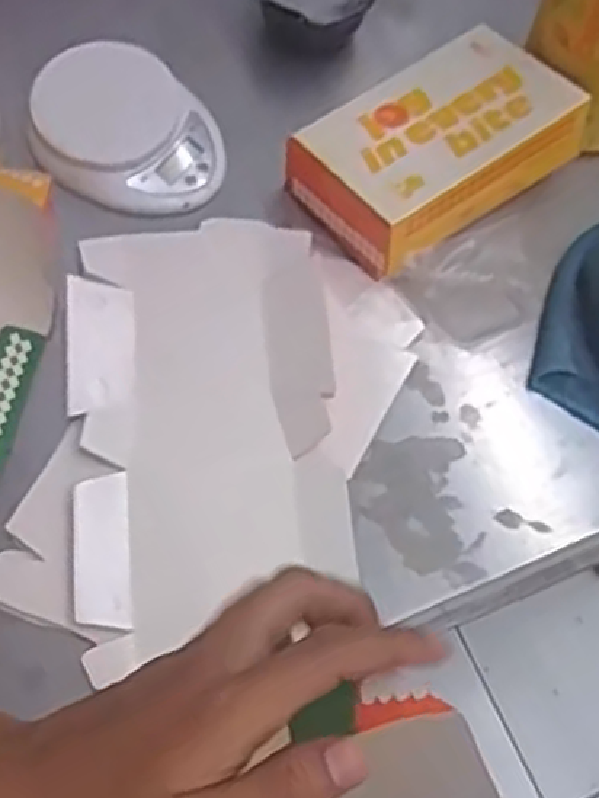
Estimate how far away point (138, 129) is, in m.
0.723
